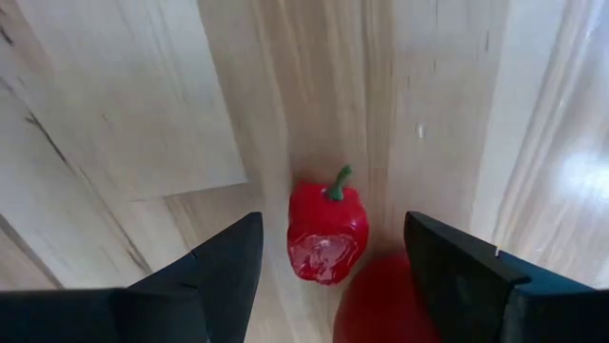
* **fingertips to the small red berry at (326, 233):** 0.009 metres
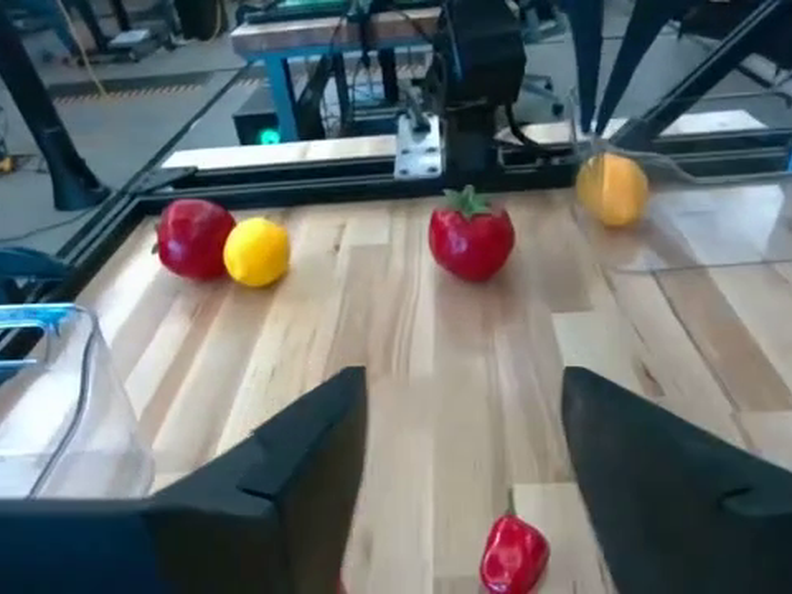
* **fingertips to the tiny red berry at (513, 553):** 0.161 metres
